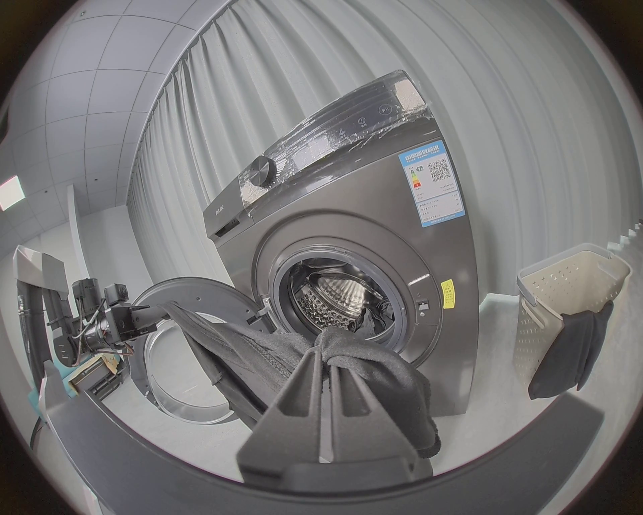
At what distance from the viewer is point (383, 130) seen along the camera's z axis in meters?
0.202

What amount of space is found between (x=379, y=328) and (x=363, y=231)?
14.00 inches

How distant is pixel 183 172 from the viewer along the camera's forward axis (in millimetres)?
1205

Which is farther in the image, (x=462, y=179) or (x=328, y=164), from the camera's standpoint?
(x=462, y=179)

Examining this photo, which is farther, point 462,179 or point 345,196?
point 462,179

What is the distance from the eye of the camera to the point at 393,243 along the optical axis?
0.269 metres

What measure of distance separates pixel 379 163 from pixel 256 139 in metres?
0.957

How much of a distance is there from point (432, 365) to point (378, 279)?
24.5 cm

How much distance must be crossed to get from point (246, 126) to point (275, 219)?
954mm

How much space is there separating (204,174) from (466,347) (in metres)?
1.630

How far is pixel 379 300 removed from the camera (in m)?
0.653

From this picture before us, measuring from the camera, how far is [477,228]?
24.31 inches

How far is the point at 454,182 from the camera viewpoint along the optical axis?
0.194 metres

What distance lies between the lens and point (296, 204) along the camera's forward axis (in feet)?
1.015

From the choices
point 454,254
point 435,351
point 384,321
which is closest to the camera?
point 454,254

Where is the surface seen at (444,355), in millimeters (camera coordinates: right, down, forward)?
(255, 205, 286)

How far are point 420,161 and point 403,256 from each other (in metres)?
0.149

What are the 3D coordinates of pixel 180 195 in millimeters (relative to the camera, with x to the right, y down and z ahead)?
(-1356, -590, 1322)

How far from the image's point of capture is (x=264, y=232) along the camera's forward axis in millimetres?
368

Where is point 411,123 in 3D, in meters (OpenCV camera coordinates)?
(0.122, -0.184, 0.186)

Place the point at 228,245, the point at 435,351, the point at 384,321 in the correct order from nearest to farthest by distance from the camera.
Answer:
the point at 435,351, the point at 228,245, the point at 384,321

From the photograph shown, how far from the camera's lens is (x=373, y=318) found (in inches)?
21.26

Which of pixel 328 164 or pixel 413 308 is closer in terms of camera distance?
pixel 328 164
